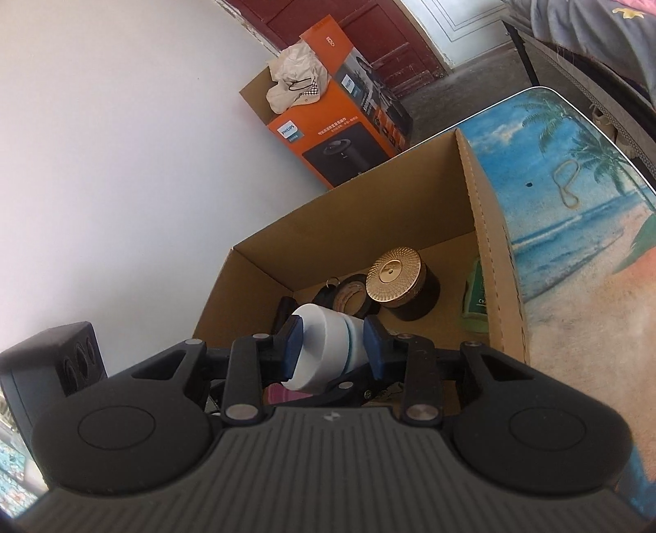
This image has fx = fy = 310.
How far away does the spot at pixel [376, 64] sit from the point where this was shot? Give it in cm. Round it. 166
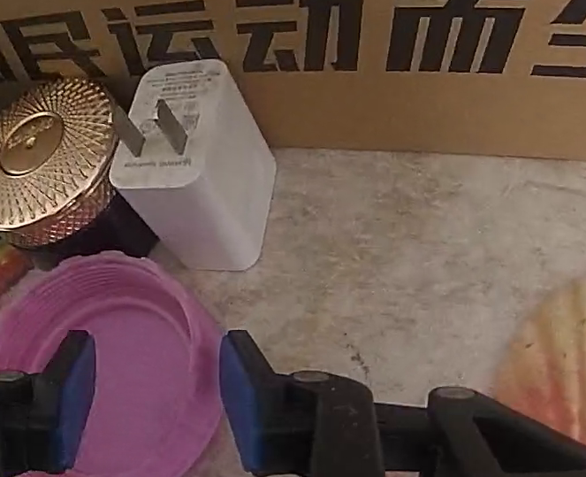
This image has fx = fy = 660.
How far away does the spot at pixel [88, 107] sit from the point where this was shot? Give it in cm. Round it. 19
